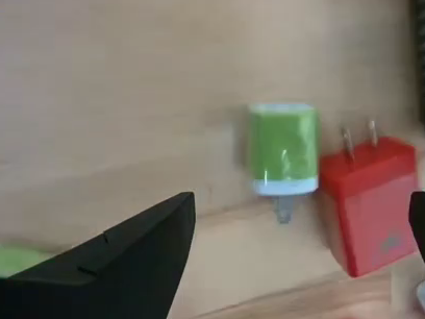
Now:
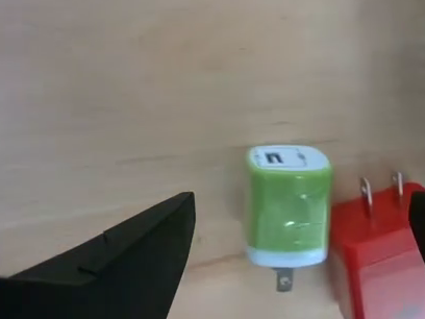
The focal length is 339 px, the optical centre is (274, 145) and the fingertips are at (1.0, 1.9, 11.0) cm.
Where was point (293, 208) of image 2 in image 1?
[287, 142]
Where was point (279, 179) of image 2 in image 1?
[274, 118]
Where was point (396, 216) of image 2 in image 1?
[373, 156]
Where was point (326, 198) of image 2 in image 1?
[314, 137]
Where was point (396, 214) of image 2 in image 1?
[373, 155]
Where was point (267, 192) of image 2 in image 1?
[265, 129]
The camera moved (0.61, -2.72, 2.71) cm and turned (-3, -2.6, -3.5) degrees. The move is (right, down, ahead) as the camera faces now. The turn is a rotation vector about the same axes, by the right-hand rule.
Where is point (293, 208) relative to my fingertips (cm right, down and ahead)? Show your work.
In image 1: (287, 142)
Lens distortion: small
Without the rotation = (287, 142) rotated by (3, 2.6, 3.5) degrees = (303, 125)
Shift in y = 125 - 208 = -83 px
Pixels from centre = 125 - 145 = -20 px
Depth = (focal length * move down - pixels from centre * move ahead) / shift = (339 * (-2.72) - (-20) * 2.71) / (-83) = (-922.08 - (-54.2)) / (-83) = -867.88 / (-83) = 10.5 cm
Right of the camera = (x - centre x) * depth / focal length = (293 - 274) * 10.5 / 339 = 0.6 cm
Down from the camera = (y - centre y) * depth / focal length = (208 - 145) * 10.5 / 339 = 2.0 cm
Offset = (right, down, depth) - fingertips = (0.6, 2.0, 10.5) - (1.0, 1.9, 11.0) = (-0.4, 0.1, -0.5) cm
Between the fingers? yes
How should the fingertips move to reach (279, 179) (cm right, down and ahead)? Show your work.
In image 1: (274, 118)
Lens distortion: small
Without the rotation = (274, 118) rotated by (3, 2.6, 3.5) degrees = (292, 101)
Shift in y = 101 - 179 = -78 px
Pixels from centre = 101 - 145 = -44 px
Depth = (focal length * move down - pixels from centre * move ahead) / shift = (339 * (-2.72) - (-44) * 2.71) / (-78) = (-922.08 - (-119.24)) / (-78) = -802.84 / (-78) = 10.3 cm
Right of the camera = (x - centre x) * depth / focal length = (279 - 274) * 10.3 / 339 = 0.2 cm
Down from the camera = (y - centre y) * depth / focal length = (179 - 145) * 10.3 / 339 = 1.0 cm
Offset = (right, down, depth) - fingertips = (0.2, 1.0, 10.3) - (1.0, 1.9, 11.0) = (-0.8, -0.9, -0.7) cm
Between the fingers? maybe
